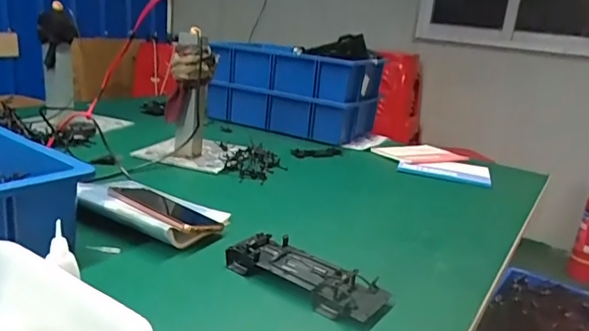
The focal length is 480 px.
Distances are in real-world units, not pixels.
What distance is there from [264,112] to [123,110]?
412 mm

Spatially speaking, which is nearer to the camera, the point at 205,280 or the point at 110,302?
the point at 110,302

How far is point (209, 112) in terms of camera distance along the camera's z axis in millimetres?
1349

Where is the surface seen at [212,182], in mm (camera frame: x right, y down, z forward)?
(-154, 32, 903)

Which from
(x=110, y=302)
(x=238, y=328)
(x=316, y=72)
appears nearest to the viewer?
(x=110, y=302)

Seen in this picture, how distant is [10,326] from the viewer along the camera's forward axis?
0.440 m

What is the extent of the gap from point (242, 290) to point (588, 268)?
224.1cm

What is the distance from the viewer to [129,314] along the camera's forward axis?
15.12 inches

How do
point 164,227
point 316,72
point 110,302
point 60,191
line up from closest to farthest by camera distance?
1. point 110,302
2. point 60,191
3. point 164,227
4. point 316,72

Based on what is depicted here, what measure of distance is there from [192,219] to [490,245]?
30.49 inches

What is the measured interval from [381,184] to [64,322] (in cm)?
83.1

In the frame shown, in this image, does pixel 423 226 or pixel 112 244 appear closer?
pixel 112 244

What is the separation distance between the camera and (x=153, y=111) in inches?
51.43

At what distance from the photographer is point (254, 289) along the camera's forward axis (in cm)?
54.0

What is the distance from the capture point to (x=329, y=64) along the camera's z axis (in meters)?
1.178

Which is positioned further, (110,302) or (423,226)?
(423,226)

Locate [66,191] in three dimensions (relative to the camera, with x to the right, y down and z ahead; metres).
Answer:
(-0.257, 0.029, 0.542)

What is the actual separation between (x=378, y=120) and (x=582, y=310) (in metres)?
1.424

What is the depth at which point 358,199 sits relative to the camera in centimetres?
113.1

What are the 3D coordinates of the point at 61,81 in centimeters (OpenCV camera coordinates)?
(-52.9, -19.1, 108.9)

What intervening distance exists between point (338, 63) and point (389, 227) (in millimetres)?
418

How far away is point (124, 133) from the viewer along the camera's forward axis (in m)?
1.204

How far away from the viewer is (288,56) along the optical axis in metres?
1.210
